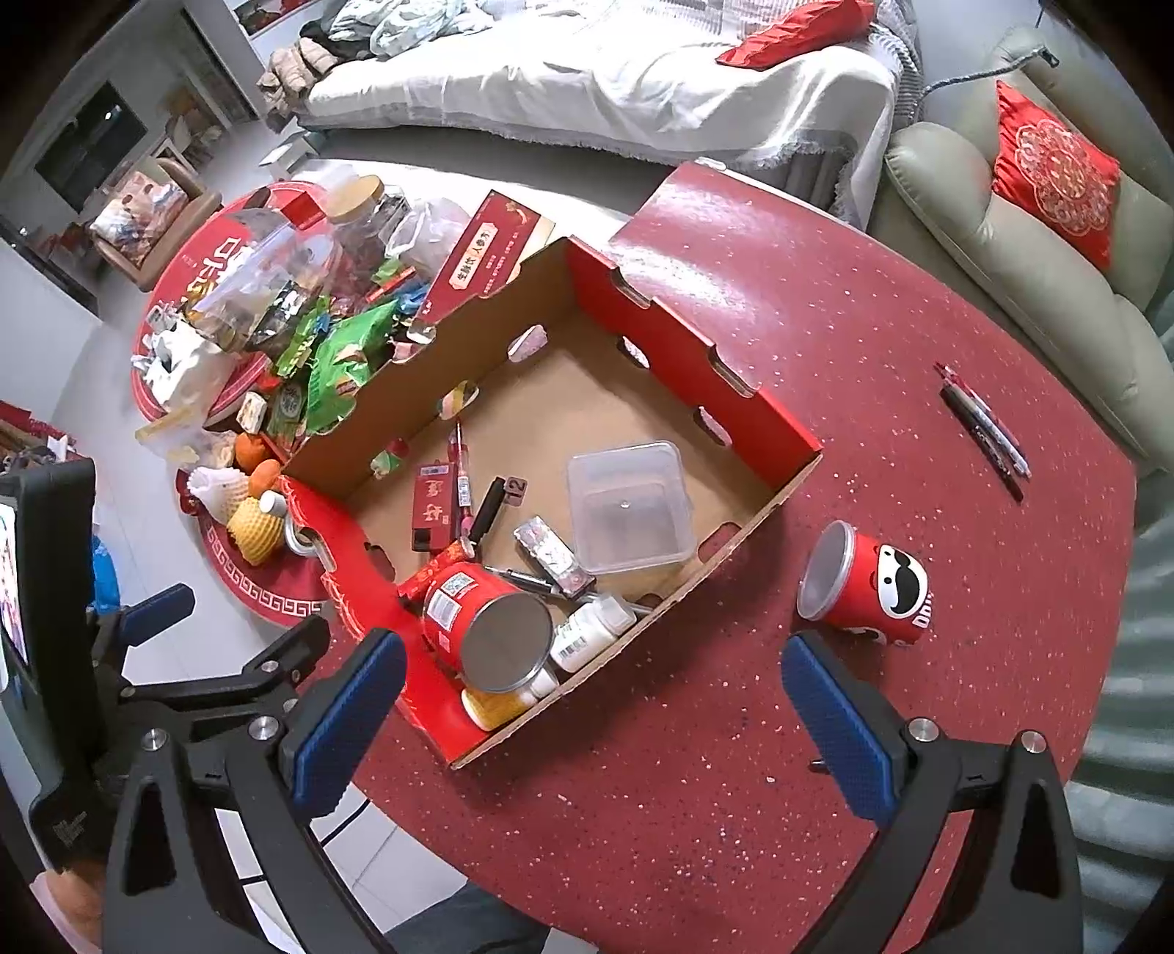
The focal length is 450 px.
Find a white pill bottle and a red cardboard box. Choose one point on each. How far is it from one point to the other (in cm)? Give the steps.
White pill bottle: at (591, 632), depth ≈ 27.0 cm
Red cardboard box: at (698, 353), depth ≈ 27.2 cm
Difference across the image ≈ 18.7 cm
Depth difference = 27.2 - 27.0 = 0.2 cm
Distance = sqrt(difference across the image^2 + depth difference^2) = sqrt(18.7^2 + 0.2^2) = 18.7 cm
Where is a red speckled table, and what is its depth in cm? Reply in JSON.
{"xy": [734, 808], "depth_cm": 26.2}
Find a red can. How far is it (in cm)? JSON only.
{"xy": [485, 624], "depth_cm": 23.9}
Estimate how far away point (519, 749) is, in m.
0.291
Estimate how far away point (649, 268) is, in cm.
38.2
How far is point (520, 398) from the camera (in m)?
0.356
